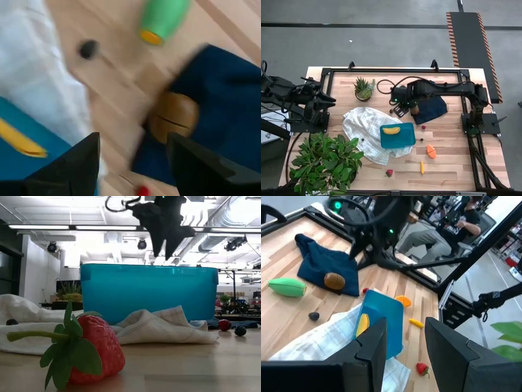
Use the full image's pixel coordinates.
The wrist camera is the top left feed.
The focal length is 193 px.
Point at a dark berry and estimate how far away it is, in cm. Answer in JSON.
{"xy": [87, 49], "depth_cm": 24.5}
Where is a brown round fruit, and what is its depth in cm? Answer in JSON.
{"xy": [174, 116], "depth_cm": 22.7}
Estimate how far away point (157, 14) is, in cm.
21.4
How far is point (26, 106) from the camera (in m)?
0.24
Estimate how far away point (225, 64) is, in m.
0.23
